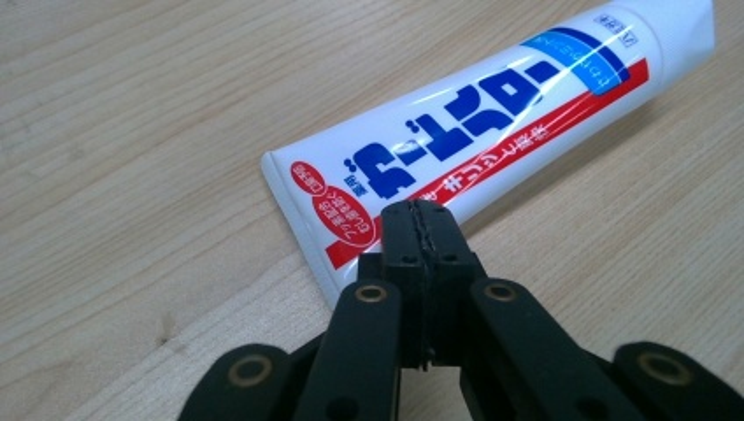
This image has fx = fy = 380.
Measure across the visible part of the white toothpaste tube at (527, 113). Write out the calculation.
Actual size: about 16.8 cm
Edge pixels: (295, 231), (711, 20)
Apparent size = sqrt((711 - 295)^2 + (231 - 20)^2) = 466 px
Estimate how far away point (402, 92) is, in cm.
15.6
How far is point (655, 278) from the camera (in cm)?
12.8
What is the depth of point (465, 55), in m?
0.16
